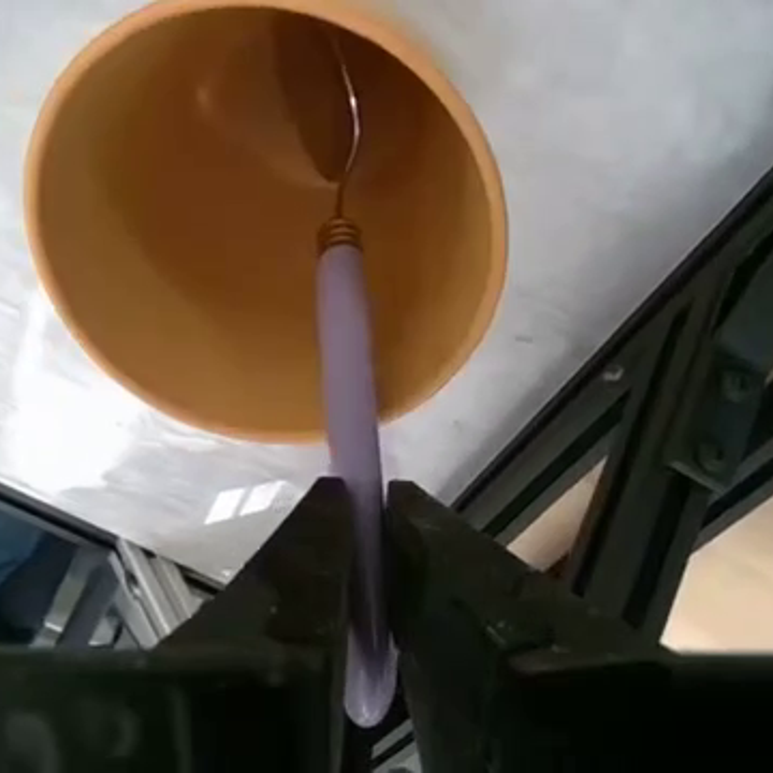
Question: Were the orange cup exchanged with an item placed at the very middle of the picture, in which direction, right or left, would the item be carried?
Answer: left

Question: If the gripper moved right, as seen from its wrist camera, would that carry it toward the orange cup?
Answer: no

